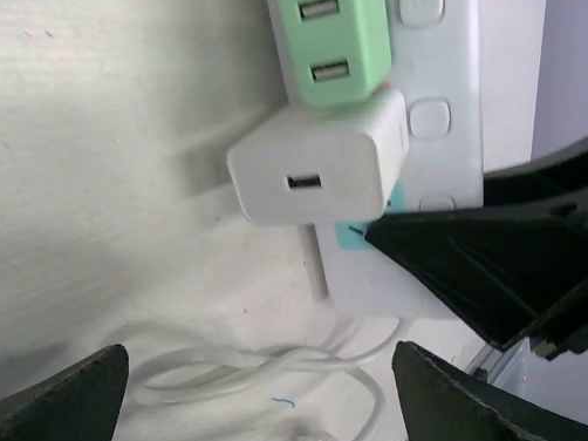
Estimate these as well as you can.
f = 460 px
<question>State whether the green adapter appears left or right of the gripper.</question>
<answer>right</answer>
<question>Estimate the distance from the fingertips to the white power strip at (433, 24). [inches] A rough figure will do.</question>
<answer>5</answer>
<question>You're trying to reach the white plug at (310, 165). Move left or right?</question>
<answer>right</answer>
